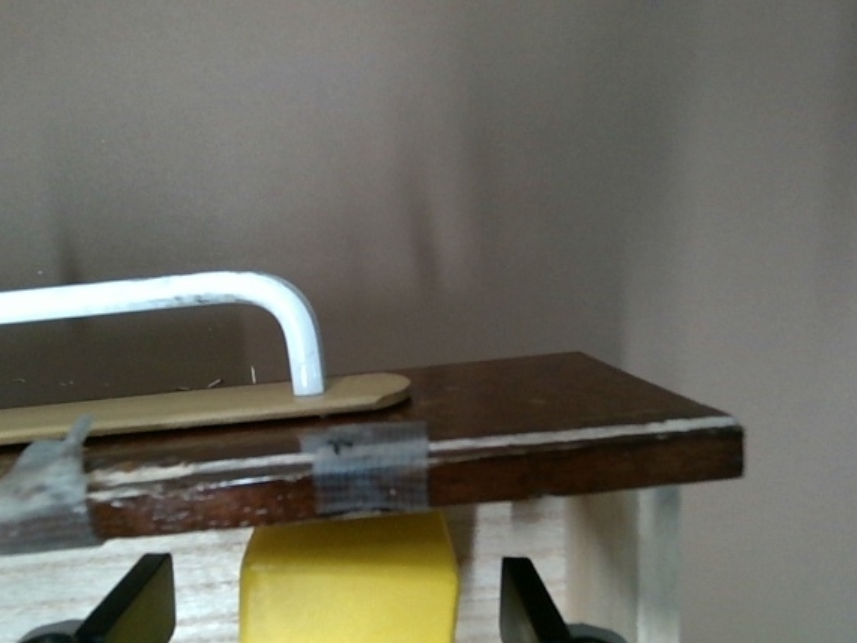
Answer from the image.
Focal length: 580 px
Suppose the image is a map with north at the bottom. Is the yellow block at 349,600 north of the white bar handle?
yes
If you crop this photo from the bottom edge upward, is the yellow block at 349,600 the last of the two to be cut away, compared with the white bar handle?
no
